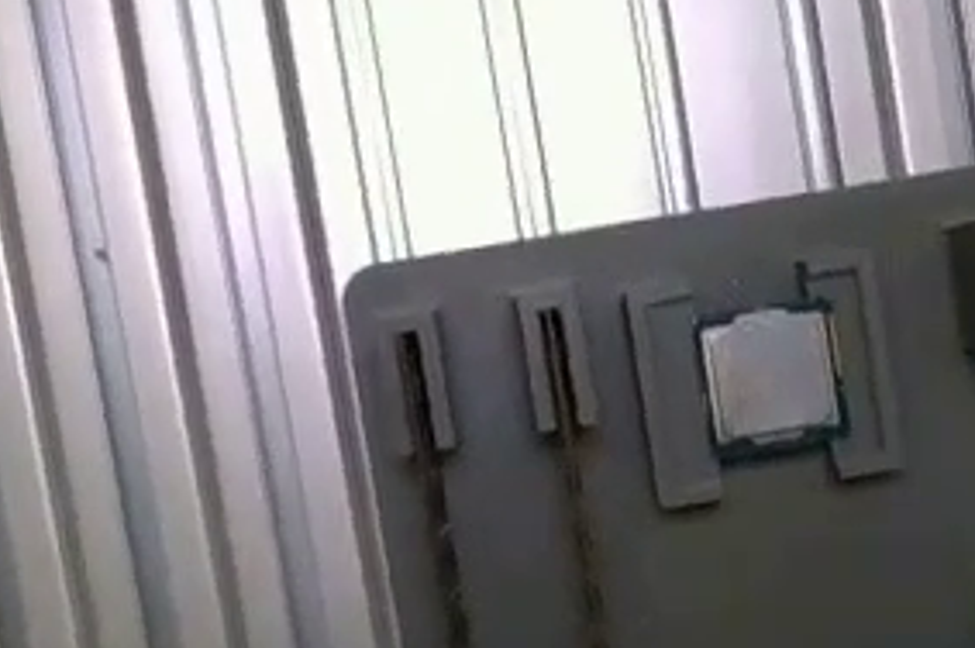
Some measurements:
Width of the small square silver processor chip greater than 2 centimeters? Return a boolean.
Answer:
True
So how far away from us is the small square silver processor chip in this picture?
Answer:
34.9 centimeters.
